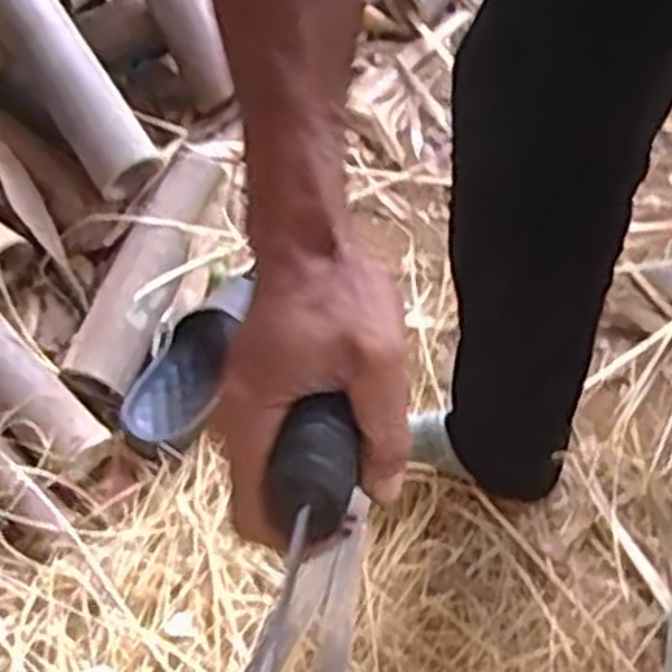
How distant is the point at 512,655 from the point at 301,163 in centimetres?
65.8

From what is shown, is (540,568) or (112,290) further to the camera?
(112,290)

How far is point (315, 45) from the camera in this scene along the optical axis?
0.42m

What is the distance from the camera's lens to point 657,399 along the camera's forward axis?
1053mm

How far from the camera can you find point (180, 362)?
1.07 meters

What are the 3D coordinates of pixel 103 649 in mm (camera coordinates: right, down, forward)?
(-222, 300, 933)

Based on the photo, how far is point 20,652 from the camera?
91.6 centimetres

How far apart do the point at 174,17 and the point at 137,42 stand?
3.87 inches

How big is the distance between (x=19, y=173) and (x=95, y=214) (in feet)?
0.38

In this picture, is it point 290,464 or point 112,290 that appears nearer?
point 290,464

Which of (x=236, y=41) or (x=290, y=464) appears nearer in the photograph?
(x=290, y=464)

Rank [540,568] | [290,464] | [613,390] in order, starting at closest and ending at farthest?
[290,464], [540,568], [613,390]

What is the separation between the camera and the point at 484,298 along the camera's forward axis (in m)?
0.78

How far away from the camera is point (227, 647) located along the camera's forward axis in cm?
93.2

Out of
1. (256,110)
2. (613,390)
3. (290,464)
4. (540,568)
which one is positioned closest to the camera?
(290,464)

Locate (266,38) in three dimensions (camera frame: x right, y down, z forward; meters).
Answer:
(-0.029, -0.127, 0.426)

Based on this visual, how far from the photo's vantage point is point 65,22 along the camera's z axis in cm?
121.3

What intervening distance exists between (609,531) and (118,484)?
1.690 feet

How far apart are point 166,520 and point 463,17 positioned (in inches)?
31.86

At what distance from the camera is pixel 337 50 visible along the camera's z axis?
433 mm

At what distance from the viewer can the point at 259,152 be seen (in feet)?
1.43

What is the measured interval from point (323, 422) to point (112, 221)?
82.9 centimetres

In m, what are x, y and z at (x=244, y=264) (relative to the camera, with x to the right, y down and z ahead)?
(-0.108, -0.084, 1.180)
